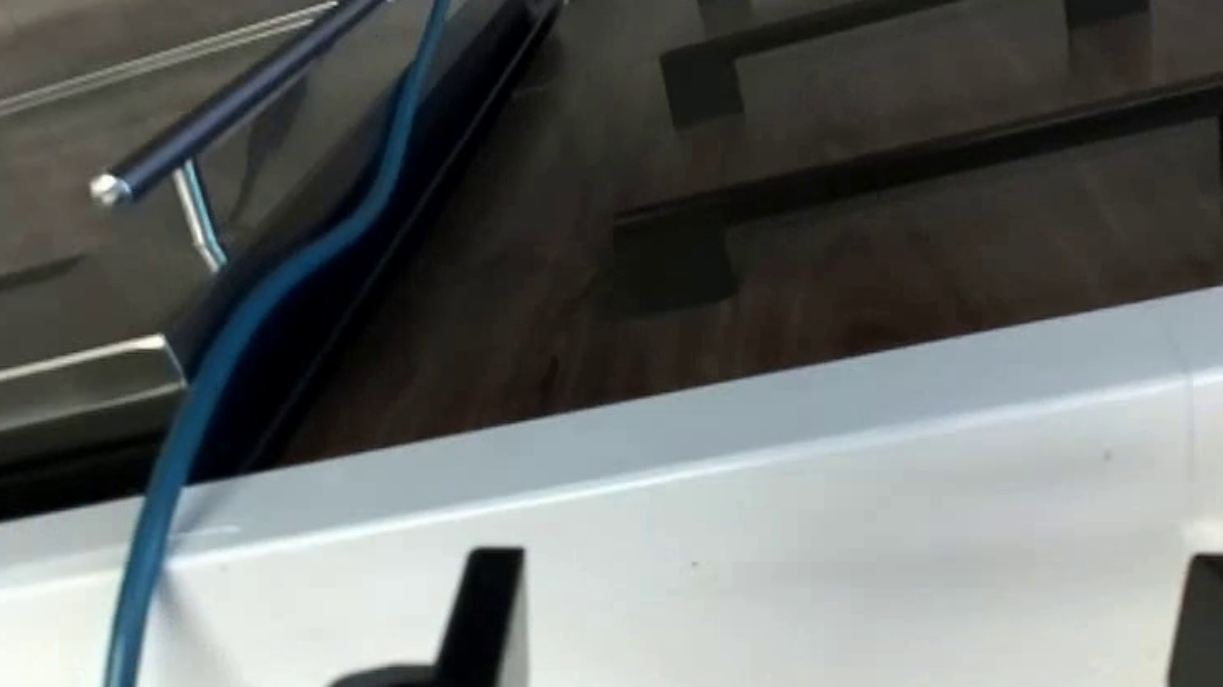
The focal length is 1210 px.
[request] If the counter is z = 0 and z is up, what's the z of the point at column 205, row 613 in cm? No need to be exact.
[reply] 0 centimetres
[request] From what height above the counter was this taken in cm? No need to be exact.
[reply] 25 centimetres
